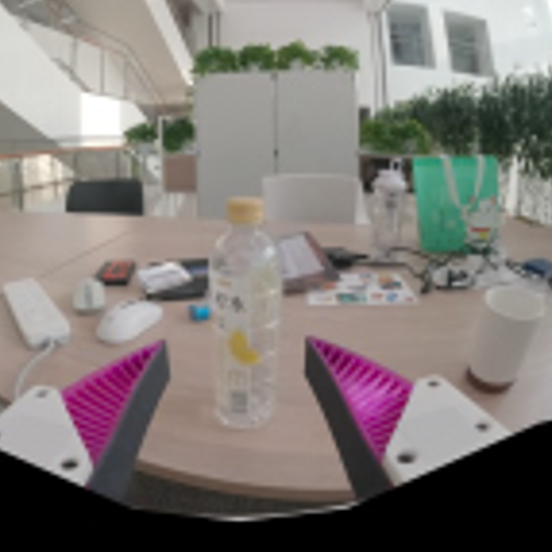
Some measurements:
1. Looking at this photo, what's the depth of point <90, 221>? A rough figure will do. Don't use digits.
one hundred twenty-one centimetres
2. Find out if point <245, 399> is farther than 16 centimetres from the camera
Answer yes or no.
yes
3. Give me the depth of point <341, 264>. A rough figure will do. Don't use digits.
seventy-seven centimetres
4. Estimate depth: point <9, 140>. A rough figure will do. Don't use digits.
two hundred seventy-eight centimetres
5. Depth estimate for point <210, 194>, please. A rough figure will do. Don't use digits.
three hundred seventeen centimetres
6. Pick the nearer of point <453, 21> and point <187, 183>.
point <187, 183>
